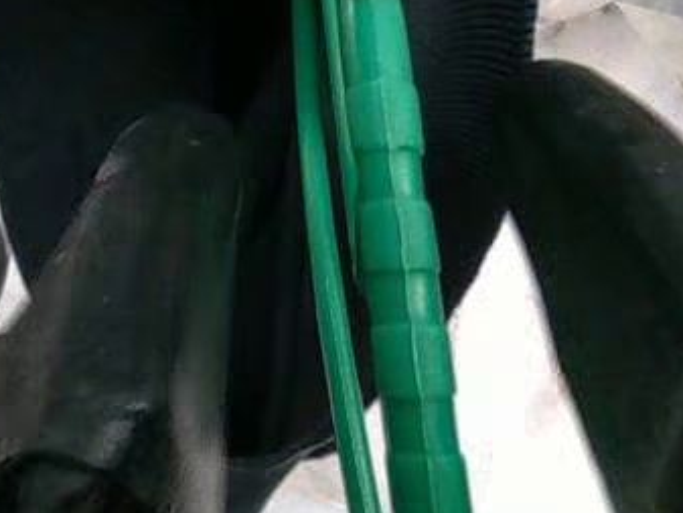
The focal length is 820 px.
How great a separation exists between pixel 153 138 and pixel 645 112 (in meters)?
0.05

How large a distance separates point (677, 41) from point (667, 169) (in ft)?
4.25

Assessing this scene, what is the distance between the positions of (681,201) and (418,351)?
0.097ft

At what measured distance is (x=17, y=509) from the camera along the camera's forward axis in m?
0.07

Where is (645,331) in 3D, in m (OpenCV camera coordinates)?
(0.024, 0.006, 0.066)

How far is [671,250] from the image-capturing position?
2.55 inches

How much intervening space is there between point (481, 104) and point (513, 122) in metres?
0.03

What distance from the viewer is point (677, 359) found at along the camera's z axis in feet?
0.21

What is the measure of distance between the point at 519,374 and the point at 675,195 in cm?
88.4

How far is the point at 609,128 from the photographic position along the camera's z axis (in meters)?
0.08

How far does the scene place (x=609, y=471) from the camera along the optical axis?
73 millimetres

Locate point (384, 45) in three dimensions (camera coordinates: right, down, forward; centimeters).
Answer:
(0.5, -2.4, 9.1)

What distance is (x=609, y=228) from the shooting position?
7.1 centimetres

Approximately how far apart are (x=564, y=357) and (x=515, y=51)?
0.187 feet

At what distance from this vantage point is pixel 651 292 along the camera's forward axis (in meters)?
0.07

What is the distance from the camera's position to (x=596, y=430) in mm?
74

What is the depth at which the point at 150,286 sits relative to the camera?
6.3cm

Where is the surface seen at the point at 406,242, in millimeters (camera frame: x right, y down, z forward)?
(7, -2, 86)
